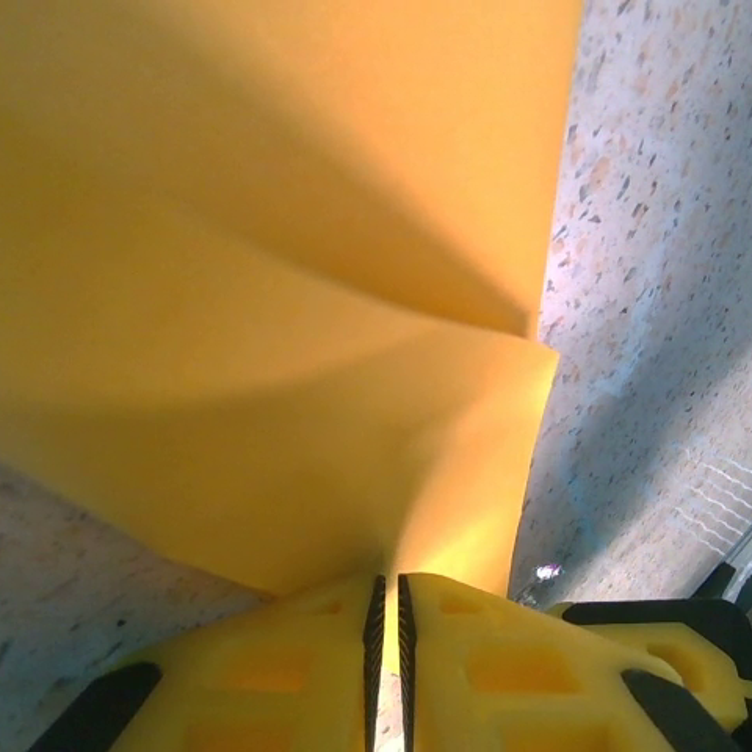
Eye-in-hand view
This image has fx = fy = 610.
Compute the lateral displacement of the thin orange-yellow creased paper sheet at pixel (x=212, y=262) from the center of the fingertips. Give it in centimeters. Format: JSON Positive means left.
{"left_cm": 1.5}

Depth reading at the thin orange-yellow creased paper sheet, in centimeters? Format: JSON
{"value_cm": 5.1}

